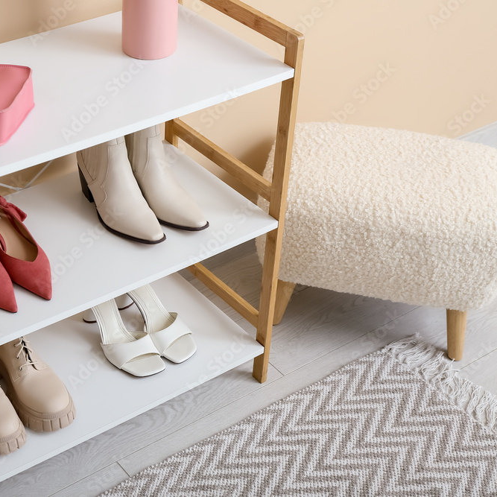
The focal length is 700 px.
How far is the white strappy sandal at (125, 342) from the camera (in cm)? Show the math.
Edge pixels: (105, 301), (146, 376)
True size ~ 18.1 cm
Apparent size = sqrt((146 - 105)**2 + (376 - 301)**2) = 85 px
Depth = focal length * true size / apparent size = 700 * 18.1 / 85 = 149.1 cm
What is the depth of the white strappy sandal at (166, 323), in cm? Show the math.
Edge pixels: (142, 286), (186, 360)
True size ~ 18.9 cm
Apparent size = sqrt((186 - 142)**2 + (360 - 286)**2) = 86 px
Depth = focal length * true size / apparent size = 700 * 18.9 / 86 = 153.8 cm
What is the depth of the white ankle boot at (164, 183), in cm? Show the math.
Edge pixels: (138, 131), (189, 230)
True size ~ 22.4 cm
Apparent size = sqrt((189 - 138)**2 + (230 - 131)**2) = 111 px
Depth = focal length * true size / apparent size = 700 * 22.4 / 111 = 141.3 cm
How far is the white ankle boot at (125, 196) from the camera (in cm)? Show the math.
Edge pixels: (102, 143), (144, 243)
True size ~ 21.0 cm
Apparent size = sqrt((144 - 102)**2 + (243 - 143)**2) = 108 px
Depth = focal length * true size / apparent size = 700 * 21.0 / 108 = 136.1 cm
